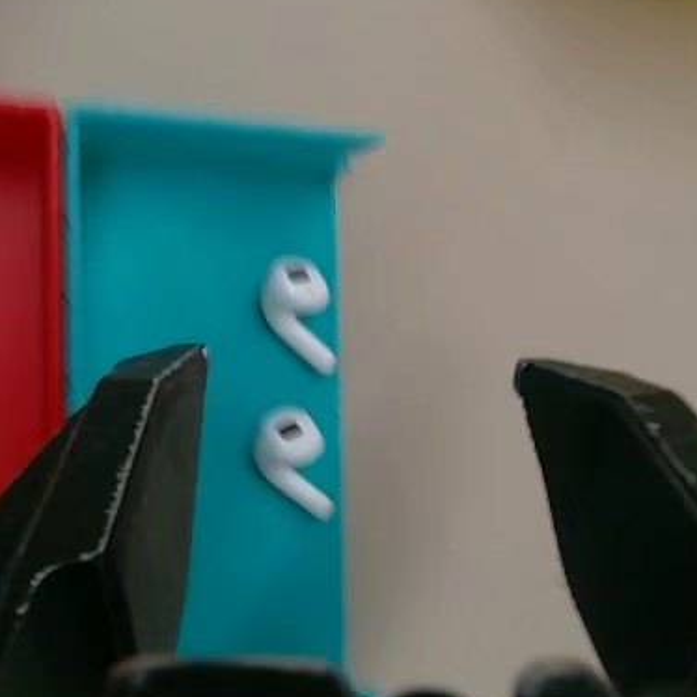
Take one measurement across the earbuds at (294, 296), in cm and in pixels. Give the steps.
True size ≈ 2.1 cm
Edges: (291, 259), (300, 359)
Apparent size = √((300 − 291)² + (359 − 259)²) = 100 px
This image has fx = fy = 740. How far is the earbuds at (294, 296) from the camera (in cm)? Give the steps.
Distance from the camera = focal length × true size ÷ apparent size = 740 × 2.1 ÷ 100 = 15.5 cm
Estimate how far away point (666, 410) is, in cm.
7.5
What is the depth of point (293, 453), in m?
0.15
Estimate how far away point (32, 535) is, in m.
0.06
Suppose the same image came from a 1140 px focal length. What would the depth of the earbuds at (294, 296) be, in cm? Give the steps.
Distance from the camera = focal length × true size ÷ apparent size = 1140 × 2.1 ÷ 100 = 23.9 cm
